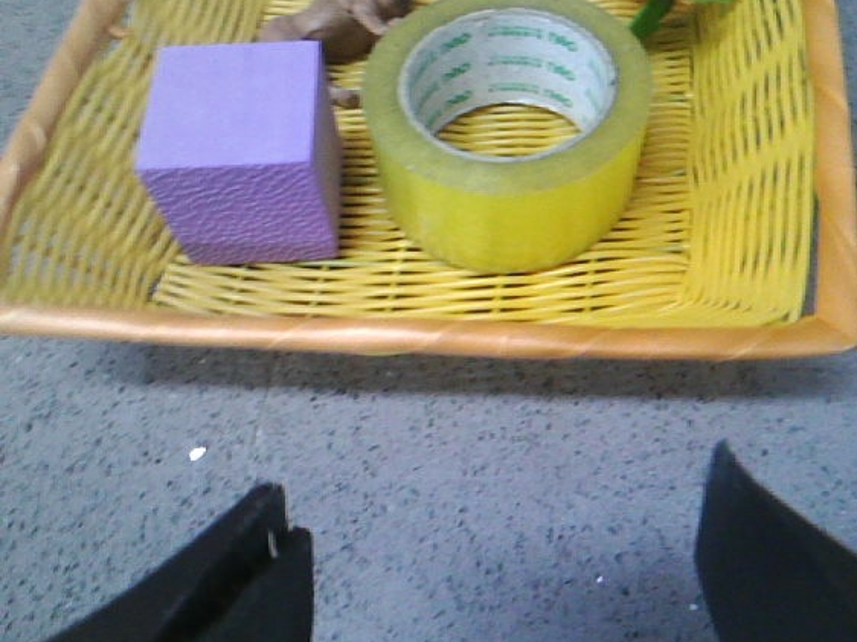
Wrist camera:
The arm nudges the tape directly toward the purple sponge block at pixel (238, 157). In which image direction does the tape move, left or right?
Left.
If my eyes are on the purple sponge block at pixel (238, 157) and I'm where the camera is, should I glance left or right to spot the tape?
Right.
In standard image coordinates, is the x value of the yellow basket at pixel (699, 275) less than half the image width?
No.
